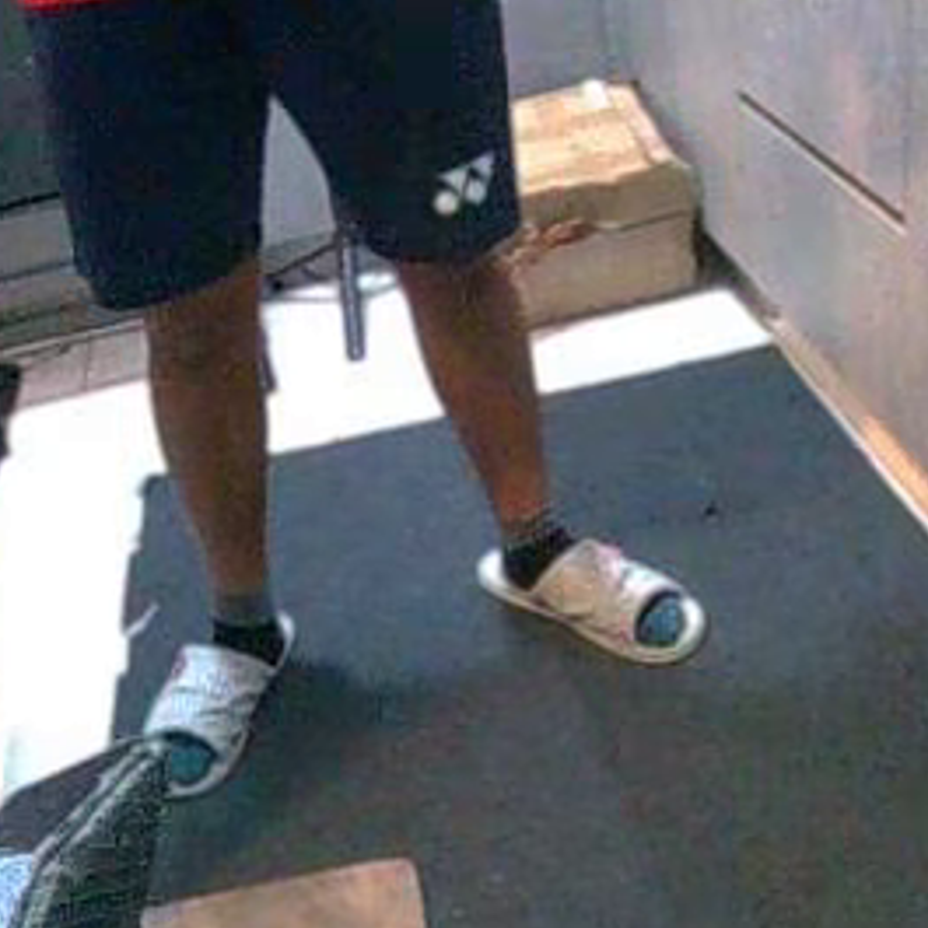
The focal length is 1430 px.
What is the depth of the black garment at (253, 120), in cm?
107.8
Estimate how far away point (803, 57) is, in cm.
139.9
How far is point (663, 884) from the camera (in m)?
1.107
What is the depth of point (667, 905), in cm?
109.1
